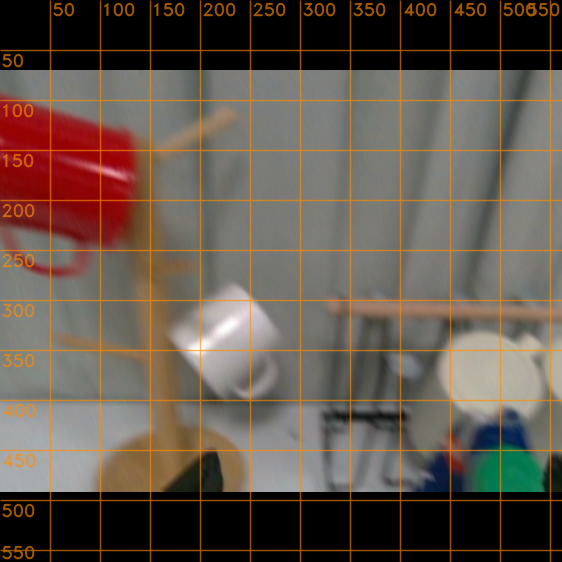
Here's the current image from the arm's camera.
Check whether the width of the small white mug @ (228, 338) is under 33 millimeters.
No.
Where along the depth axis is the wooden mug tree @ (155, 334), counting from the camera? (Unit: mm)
343 millimeters.
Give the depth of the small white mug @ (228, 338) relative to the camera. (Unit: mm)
364 millimeters.
